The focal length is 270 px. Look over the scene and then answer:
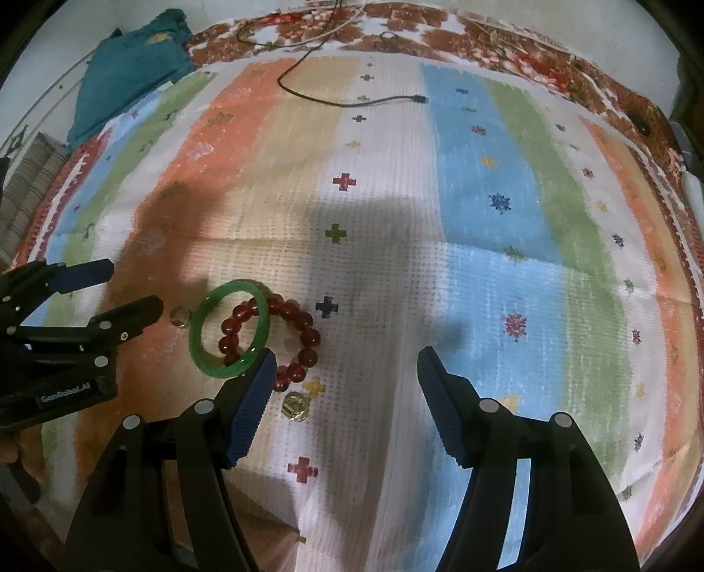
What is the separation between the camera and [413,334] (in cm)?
17.2

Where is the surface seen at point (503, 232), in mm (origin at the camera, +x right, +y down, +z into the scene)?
(127, -46, 198)

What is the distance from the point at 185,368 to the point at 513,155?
37.9 centimetres

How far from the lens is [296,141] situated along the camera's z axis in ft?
0.826

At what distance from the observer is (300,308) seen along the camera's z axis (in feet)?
0.606

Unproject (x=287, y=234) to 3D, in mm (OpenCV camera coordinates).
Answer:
(-50, -42, 206)

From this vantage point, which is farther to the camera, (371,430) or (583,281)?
(583,281)

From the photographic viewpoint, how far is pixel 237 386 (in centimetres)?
8.6

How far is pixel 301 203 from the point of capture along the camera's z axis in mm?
216

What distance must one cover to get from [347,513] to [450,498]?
2.63 inches

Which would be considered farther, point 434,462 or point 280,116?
point 280,116

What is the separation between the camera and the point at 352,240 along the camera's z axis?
0.200 metres

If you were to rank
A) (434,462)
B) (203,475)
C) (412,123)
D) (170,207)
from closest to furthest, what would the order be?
1. (203,475)
2. (434,462)
3. (170,207)
4. (412,123)

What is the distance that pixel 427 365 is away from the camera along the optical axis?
107 millimetres

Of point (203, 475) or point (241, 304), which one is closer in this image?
point (203, 475)

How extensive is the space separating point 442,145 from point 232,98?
1.006ft

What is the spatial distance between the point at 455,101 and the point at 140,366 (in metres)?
0.460

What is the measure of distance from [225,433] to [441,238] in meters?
0.185

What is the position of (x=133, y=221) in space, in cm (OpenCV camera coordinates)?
(-24.0, -7.3, 22.1)

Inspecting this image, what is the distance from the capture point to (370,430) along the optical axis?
5.92 inches

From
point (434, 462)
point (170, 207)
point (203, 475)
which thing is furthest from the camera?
point (170, 207)

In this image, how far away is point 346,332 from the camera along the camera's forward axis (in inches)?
6.96

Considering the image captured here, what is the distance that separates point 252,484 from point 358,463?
2.96 inches
